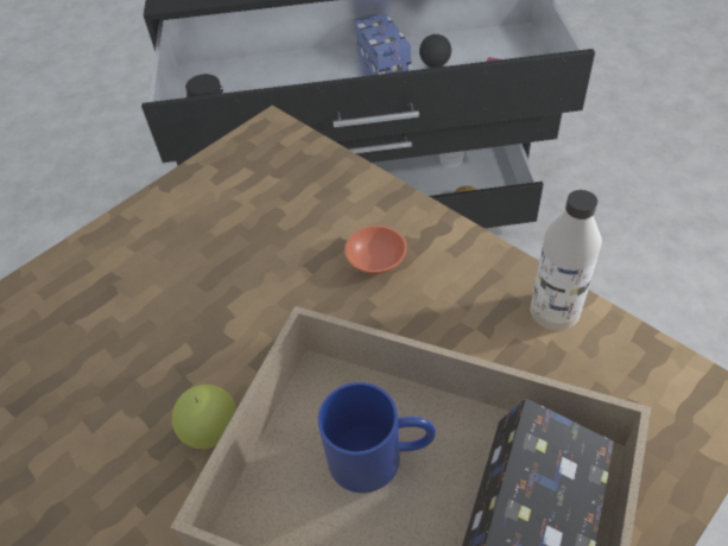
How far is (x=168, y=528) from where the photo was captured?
27.33 inches

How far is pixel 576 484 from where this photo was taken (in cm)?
62.2

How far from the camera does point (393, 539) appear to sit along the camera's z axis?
0.669 m

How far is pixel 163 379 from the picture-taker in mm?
807

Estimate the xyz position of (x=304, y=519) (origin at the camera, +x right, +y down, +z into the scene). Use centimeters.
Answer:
(-5.9, 24.4, 68.8)

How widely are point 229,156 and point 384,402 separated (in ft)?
1.738

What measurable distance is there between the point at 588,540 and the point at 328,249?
1.581 feet

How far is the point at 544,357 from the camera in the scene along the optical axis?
0.792 metres

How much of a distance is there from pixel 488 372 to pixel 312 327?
0.656 feet

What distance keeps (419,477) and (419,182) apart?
1216mm

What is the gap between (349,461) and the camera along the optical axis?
0.645 meters

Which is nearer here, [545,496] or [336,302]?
[545,496]

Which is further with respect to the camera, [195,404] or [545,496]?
[195,404]

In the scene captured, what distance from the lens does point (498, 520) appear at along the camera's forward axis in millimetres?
586

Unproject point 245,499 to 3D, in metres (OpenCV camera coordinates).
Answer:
(-0.120, 0.230, 0.705)

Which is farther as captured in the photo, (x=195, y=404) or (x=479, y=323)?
(x=479, y=323)

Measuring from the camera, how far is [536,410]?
0.652 m
